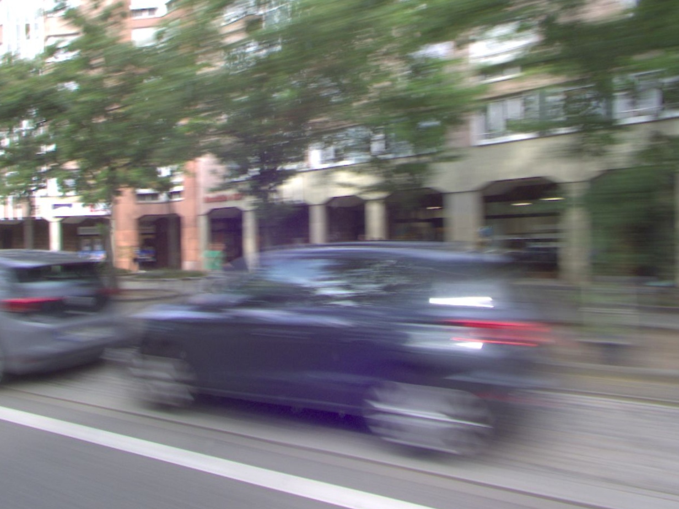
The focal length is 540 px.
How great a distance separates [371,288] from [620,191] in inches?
161

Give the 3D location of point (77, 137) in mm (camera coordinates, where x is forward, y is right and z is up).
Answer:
(18976, -9578, 4128)

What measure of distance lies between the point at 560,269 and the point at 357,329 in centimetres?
1878

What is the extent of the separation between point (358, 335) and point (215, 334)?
137 centimetres

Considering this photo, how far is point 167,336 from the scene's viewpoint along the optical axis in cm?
492

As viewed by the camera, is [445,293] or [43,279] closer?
[445,293]

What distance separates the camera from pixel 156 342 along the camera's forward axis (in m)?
5.35

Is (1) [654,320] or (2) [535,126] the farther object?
(2) [535,126]

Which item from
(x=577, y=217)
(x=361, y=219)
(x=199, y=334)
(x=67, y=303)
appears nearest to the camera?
(x=199, y=334)

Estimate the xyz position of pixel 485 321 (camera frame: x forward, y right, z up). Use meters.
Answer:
(3.84, 0.99, -0.44)

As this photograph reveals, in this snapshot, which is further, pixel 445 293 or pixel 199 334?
pixel 199 334

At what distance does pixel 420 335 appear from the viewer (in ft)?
12.8

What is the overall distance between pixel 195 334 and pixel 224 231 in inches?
1109

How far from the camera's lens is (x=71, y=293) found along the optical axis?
20.4 feet

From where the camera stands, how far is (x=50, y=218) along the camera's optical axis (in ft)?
107

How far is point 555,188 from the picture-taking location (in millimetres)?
20769

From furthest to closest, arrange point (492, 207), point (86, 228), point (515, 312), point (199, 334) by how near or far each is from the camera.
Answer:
point (86, 228), point (492, 207), point (199, 334), point (515, 312)

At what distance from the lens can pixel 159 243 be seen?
113 ft

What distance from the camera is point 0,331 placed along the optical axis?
5673 millimetres

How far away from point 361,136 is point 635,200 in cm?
893

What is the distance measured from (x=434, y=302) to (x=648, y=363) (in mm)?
4278

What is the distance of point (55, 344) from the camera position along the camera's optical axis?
5.98 meters

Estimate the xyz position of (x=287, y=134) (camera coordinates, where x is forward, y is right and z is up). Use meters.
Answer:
(11.87, -1.16, 2.55)
